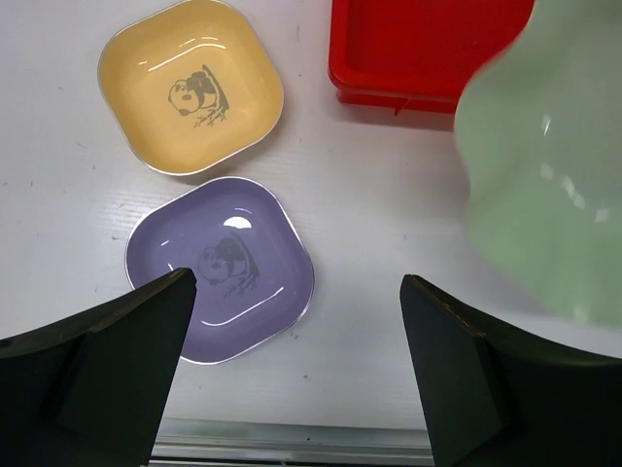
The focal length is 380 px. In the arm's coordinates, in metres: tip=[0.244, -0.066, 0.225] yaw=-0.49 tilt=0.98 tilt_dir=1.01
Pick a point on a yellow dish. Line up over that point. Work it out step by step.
Yellow dish: pixel (190, 85)
Spot straight below the gripper: (280, 275)
Gap right in the image ≈ -0.088 m
Gap up in the image ≈ 0.180 m
Image right, in the arm's axes = (cos(yaw), sin(yaw)) = (cos(-0.49), sin(-0.49)) = (0.882, -0.471)
Image up, in the arm's axes = (-sin(yaw), cos(yaw)) = (0.471, 0.882)
Move = gap right × image right + gap up × image up = -0.088 × (0.882, -0.471) + 0.180 × (0.471, 0.882) = (0.007, 0.200) m
Target = tip + move = (0.244, -0.066) + (0.007, 0.200) = (0.251, 0.134) m
Length of the move = √(0.007² + 0.200²) = 0.200 m
Lined up to begin with (within 0.02 m)? 0.200 ≥ 0.02, so no
